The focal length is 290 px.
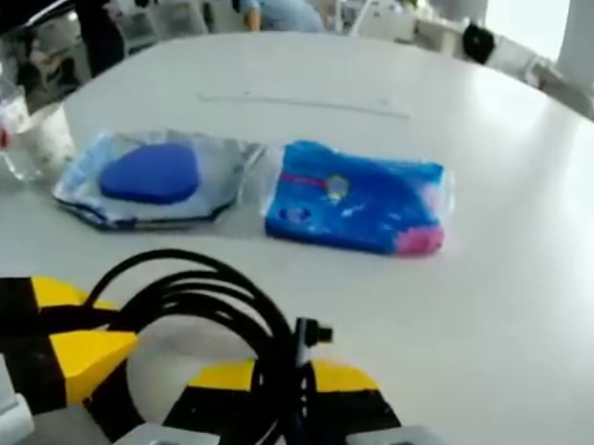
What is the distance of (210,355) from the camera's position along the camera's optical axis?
0.14 metres

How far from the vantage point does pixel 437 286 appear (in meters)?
0.18

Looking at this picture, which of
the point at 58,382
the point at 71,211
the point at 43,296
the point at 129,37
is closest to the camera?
the point at 58,382

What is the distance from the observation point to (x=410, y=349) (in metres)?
0.15

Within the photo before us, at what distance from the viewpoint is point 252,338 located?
12.7cm

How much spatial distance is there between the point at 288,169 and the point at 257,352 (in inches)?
5.23

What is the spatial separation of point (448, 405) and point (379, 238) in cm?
12.2

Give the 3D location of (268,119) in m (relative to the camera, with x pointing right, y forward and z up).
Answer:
(-0.033, 0.327, 0.124)

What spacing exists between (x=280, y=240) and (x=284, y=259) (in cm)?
1.6

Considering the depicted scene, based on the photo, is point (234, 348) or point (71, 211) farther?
point (71, 211)

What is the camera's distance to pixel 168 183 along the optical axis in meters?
0.23

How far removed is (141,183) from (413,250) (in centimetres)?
22.9

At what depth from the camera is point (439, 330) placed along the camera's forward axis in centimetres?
15.7

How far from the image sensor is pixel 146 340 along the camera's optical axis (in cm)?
14.7

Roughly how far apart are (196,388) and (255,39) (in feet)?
2.70

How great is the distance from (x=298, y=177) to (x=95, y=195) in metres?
0.19

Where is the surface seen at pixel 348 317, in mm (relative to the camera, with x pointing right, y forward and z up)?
(32, 165, -57)

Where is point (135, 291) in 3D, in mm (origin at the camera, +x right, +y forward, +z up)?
(-109, 169, -46)

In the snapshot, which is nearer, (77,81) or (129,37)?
(129,37)

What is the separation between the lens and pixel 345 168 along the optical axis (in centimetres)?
21.5

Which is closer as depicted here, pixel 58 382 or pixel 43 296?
pixel 58 382

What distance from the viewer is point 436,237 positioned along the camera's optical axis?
18.8 cm

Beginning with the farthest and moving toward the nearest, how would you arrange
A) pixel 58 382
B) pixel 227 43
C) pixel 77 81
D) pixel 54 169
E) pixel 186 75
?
pixel 77 81 > pixel 227 43 > pixel 186 75 > pixel 54 169 > pixel 58 382
